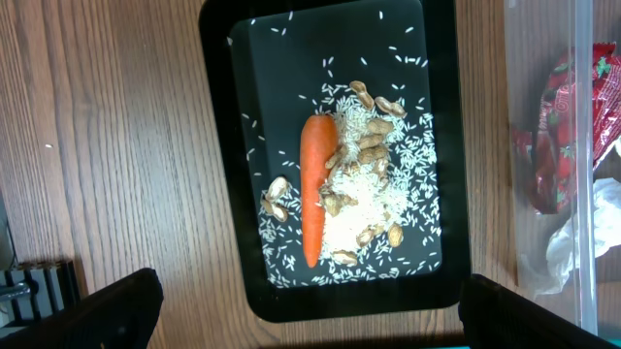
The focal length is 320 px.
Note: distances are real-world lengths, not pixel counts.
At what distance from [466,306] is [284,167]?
0.692 feet

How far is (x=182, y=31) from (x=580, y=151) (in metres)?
0.325

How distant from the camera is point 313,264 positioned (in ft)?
0.953

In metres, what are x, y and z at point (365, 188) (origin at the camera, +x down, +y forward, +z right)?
(0.011, 0.267, 0.045)

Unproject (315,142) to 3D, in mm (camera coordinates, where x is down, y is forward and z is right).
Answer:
(-27, 255, 3)

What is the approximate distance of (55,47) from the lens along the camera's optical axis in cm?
28.3

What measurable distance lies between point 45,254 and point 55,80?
0.173m

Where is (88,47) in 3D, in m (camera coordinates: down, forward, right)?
(-0.116, 0.281, -0.201)

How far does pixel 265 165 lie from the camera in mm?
287

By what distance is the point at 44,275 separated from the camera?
0.977 feet

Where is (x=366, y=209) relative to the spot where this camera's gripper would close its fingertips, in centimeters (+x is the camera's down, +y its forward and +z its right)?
(-0.4, 18.1, 4.9)

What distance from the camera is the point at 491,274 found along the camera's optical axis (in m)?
0.295

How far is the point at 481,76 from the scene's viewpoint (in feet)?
0.877

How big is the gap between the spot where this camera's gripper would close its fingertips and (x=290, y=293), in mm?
226

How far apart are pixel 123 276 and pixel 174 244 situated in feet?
0.216

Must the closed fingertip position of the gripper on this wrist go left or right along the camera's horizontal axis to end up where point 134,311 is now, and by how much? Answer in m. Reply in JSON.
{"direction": "left", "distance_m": 0.045}

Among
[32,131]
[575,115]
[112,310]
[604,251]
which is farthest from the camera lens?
[32,131]

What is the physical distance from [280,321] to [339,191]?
14.3 centimetres

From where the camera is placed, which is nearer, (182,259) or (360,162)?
(360,162)

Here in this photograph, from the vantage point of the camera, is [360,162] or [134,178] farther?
[134,178]

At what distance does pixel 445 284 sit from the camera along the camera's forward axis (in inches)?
11.57

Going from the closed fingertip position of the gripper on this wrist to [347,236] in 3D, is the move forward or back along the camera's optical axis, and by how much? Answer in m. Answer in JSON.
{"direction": "forward", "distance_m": 0.189}

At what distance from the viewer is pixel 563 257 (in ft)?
0.859

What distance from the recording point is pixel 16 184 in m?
0.305

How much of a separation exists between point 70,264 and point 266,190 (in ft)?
0.710

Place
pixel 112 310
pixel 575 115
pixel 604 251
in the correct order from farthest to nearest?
pixel 604 251 > pixel 575 115 > pixel 112 310

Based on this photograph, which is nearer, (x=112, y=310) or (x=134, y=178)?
(x=112, y=310)
